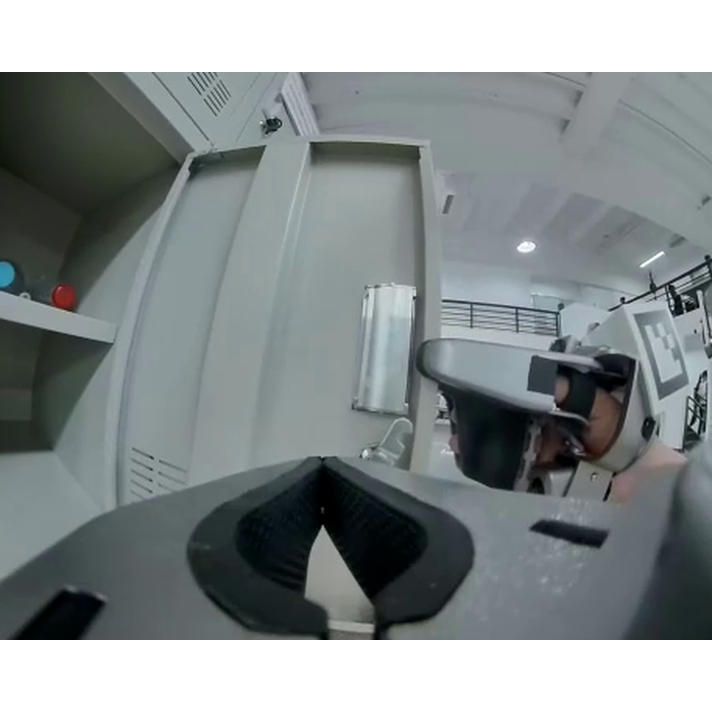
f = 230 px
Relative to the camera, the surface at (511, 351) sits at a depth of 11.3 centimeters.
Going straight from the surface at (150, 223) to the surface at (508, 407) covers 37.7 centimeters.
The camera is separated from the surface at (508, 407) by 11.4 centimeters.
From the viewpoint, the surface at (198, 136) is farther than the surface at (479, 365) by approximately 4.6 centimeters.
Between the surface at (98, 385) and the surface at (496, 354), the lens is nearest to the surface at (496, 354).
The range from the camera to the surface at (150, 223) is 19.0 centimeters.
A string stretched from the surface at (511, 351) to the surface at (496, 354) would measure 0.8 centimeters.
